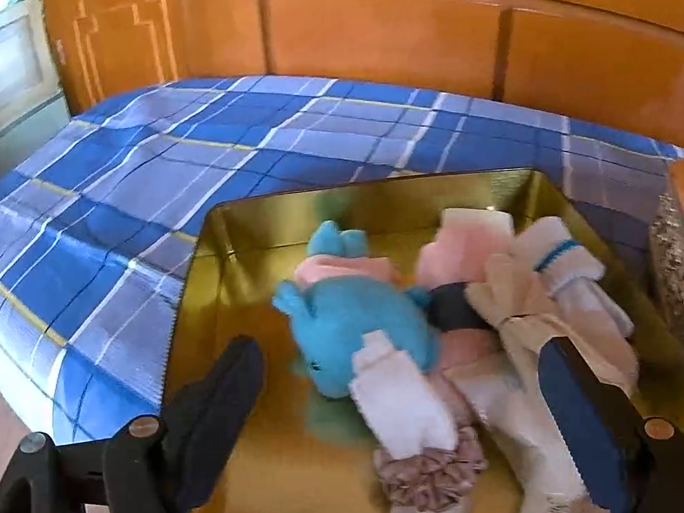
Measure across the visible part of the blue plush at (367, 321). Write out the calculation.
Actual size ≈ 6.4 cm
Endpoints: (297, 344), (419, 305)
Apparent size = sqrt((419 - 297)^2 + (344 - 305)^2) = 128 px
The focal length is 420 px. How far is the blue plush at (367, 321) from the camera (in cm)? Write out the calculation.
Distance = focal length * actual size / apparent size = 420 * 6.4 / 128 = 21.0 cm
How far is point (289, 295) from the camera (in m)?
0.195
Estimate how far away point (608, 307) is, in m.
0.228
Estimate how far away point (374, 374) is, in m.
0.167
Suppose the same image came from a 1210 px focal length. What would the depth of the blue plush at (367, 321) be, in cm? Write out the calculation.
Distance = focal length * actual size / apparent size = 1210 * 6.4 / 128 = 60.5 cm
